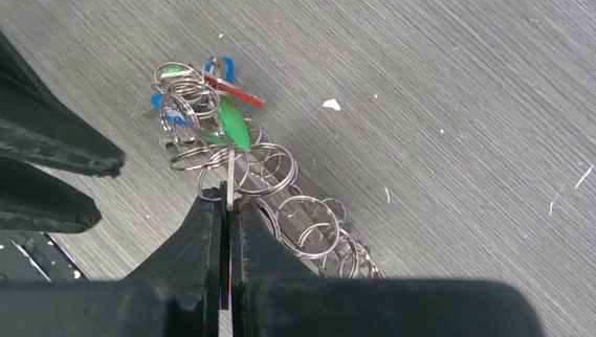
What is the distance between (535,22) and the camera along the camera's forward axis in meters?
0.287

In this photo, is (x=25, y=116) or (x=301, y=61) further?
(x=301, y=61)

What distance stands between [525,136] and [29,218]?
0.893 ft

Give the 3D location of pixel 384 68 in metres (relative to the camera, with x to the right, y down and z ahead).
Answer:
(0.052, -0.062, 0.285)

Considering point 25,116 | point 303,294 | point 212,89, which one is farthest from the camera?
point 212,89

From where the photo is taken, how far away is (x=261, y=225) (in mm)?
112

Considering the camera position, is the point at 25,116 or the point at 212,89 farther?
the point at 212,89

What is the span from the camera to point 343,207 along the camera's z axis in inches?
11.23

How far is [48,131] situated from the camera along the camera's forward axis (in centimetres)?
10.3

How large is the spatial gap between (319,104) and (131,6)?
0.451 ft

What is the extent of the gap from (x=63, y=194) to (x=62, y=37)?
0.653 ft

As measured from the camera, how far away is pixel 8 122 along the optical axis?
97 mm

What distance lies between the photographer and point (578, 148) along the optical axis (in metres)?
0.289

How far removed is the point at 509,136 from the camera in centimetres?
28.8

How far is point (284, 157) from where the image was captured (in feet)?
0.930

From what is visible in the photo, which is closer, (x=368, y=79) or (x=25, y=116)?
(x=25, y=116)

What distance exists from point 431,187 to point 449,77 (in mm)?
68

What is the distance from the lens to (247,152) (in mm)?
278

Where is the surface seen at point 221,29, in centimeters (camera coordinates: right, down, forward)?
(-4.9, -8.8, 28.1)

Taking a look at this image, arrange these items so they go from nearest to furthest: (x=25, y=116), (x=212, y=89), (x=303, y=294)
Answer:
(x=303, y=294) < (x=25, y=116) < (x=212, y=89)

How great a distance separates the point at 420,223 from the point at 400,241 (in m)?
0.016

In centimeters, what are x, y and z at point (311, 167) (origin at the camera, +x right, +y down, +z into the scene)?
(0.8, 0.0, 28.5)

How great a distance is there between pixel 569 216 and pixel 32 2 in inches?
14.26
